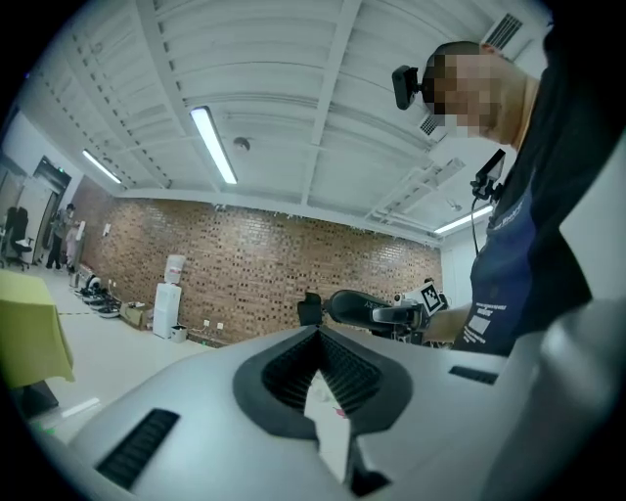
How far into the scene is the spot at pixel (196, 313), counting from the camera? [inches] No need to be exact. I'd estimate 76 inches.
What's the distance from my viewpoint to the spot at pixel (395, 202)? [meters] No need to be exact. Around 2.47 meters.
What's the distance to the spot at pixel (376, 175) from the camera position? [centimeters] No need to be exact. 196 centimeters from the camera.
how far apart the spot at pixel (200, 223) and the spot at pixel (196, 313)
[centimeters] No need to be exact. Around 158 centimeters.
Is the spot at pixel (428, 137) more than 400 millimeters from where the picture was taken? yes
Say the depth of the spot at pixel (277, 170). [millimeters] It's about 2129 millimeters away.
